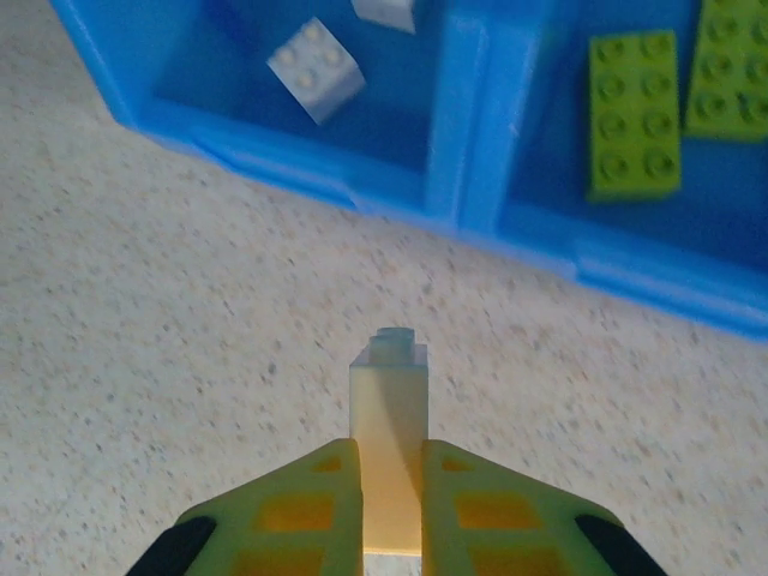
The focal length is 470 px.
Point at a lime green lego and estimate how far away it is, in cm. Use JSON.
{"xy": [633, 66], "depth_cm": 18.5}
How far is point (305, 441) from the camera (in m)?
0.22
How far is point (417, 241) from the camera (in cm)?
22.0
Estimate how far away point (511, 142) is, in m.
0.13
